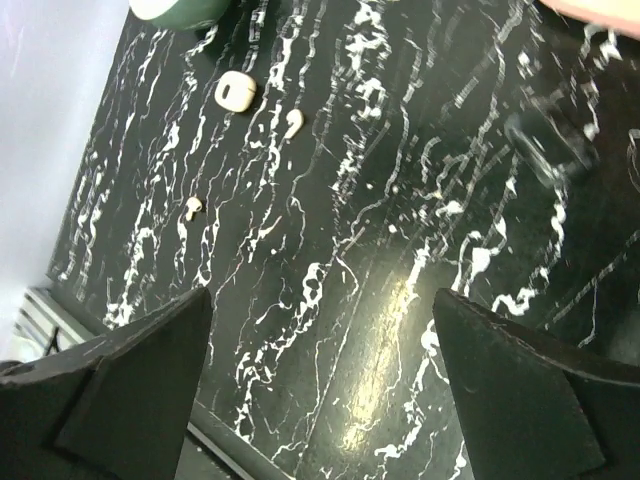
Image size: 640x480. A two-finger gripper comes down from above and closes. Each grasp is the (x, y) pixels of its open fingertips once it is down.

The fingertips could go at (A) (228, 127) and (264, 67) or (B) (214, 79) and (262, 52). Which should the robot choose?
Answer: A

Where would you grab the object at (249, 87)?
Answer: [[216, 112], [266, 83]]

